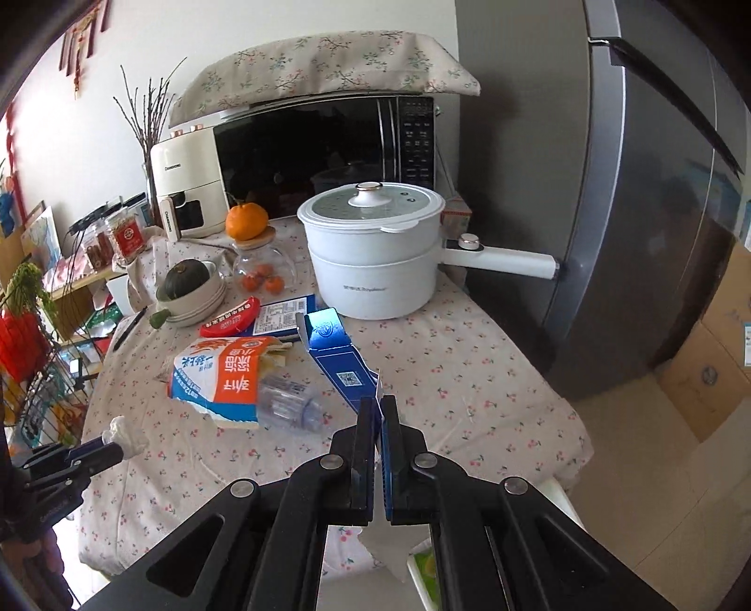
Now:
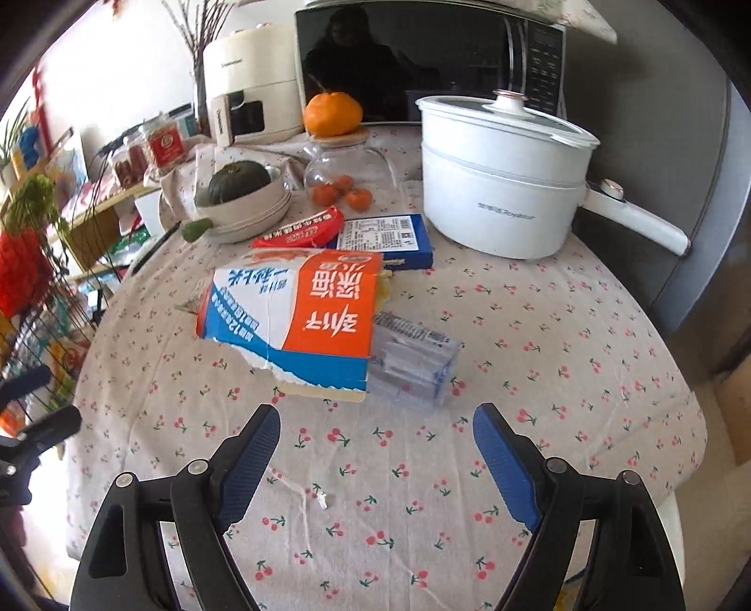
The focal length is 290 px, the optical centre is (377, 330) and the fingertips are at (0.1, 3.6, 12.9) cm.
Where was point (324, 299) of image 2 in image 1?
[231, 372]
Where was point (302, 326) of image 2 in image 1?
[222, 388]
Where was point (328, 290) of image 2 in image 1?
[233, 367]
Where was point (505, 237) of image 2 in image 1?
[369, 306]
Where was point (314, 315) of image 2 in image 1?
[227, 381]
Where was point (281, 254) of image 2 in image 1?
[211, 344]
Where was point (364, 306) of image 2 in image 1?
[252, 375]
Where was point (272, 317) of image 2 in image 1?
[207, 384]
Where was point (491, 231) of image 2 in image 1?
[358, 303]
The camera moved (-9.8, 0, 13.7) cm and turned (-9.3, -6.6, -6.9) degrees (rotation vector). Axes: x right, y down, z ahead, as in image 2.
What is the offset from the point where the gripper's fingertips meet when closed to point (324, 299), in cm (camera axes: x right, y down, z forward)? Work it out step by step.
Same point in image 1: (231, 372)
Lens distortion: too large to triangulate
Estimated depth ≈ 18.1 cm
Right of the camera = (x − centre x) × depth ÷ focal length = (324 − 377) × 18.1 ÷ 290 = -3.3 cm
Down from the camera = (y − centre y) × depth ÷ focal length = (299 − 330) × 18.1 ÷ 290 = -1.9 cm
From the fingertips = (right, down, depth) − fingertips = (-3.3, -1.9, 18.1) − (0.1, 3.6, 12.9) = (-3.4, -5.5, 5.2) cm
If I closed now, would that point be between the fingertips? no
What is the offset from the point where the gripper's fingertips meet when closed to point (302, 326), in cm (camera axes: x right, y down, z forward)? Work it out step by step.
Same point in image 1: (222, 388)
Lens distortion: too large to triangulate
Estimated depth ≈ 17.8 cm
Right of the camera = (x − centre x) × depth ÷ focal length = (302 − 377) × 17.8 ÷ 290 = -4.6 cm
Down from the camera = (y − centre y) × depth ÷ focal length = (326 − 330) × 17.8 ÷ 290 = -0.2 cm
From the fingertips = (right, down, depth) − fingertips = (-4.6, -0.2, 17.8) − (0.1, 3.6, 12.9) = (-4.7, -3.8, 4.9) cm
If I closed now, would that point be between the fingertips? no
